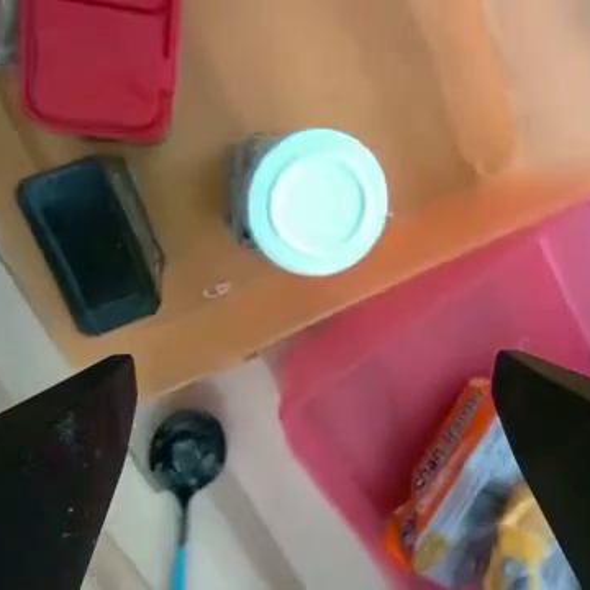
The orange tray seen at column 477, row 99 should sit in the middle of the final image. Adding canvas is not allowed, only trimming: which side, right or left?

Left.

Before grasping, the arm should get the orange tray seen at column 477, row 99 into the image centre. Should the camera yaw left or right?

Right.

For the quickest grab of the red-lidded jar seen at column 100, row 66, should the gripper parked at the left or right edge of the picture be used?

Left.

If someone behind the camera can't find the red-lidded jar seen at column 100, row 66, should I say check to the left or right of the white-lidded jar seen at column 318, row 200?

Left.

